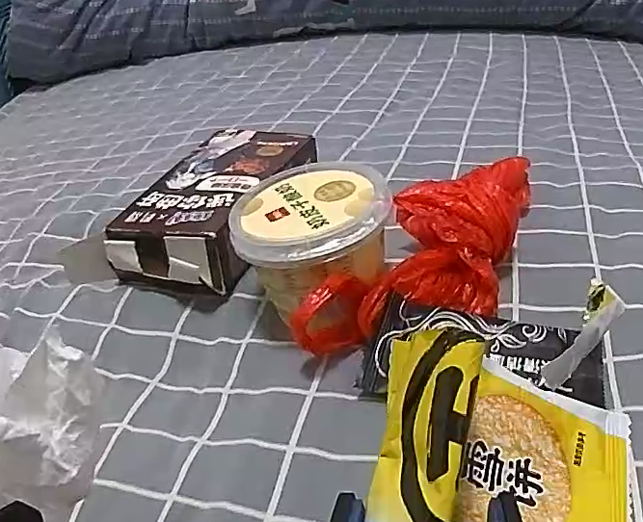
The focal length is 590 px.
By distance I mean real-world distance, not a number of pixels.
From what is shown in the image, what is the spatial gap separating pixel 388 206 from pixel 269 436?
12.8 cm

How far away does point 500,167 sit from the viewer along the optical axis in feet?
1.224

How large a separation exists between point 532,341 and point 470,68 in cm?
53.2

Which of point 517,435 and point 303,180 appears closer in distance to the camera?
point 517,435

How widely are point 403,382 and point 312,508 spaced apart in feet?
0.441

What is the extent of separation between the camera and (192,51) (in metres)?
1.035

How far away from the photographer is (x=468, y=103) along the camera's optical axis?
2.004 ft

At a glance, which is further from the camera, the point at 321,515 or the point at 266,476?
the point at 266,476

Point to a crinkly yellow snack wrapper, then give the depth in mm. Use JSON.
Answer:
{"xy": [495, 455], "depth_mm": 111}

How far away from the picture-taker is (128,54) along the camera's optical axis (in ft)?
3.415

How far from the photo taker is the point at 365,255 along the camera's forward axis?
296 mm

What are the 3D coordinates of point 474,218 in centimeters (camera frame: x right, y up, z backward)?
(8.2, 2.4, -31.6)

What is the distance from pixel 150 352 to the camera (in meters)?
0.338

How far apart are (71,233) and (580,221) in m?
0.405

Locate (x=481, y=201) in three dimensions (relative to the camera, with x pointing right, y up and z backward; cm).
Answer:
(8.7, 3.4, -32.1)

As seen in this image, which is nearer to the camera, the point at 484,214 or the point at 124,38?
the point at 484,214

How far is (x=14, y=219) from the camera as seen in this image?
21.53 inches

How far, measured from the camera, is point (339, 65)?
2.628 ft
